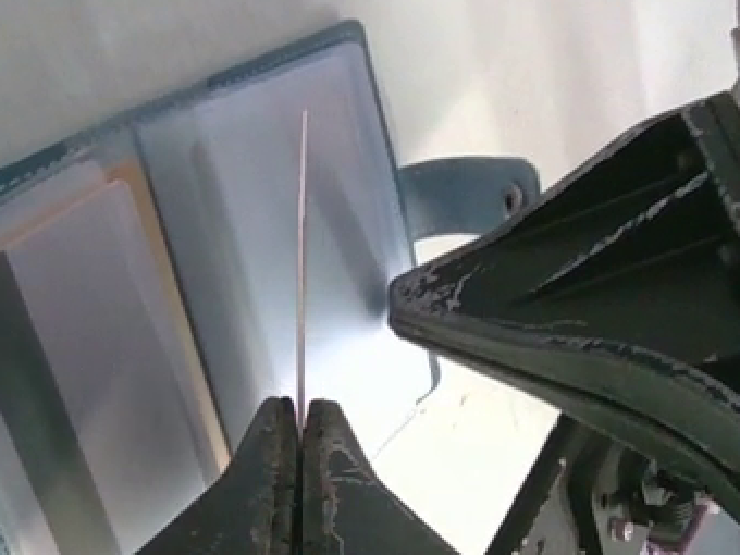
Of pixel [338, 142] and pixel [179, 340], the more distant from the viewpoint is pixel [338, 142].
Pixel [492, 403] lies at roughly 31.3 cm from the camera.
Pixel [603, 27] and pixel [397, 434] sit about 21.4 cm from each other.
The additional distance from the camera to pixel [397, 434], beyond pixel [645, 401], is 8.2 cm.
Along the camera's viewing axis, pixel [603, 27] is 38.8 cm out.
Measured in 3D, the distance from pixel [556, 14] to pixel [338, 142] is 16.3 cm.
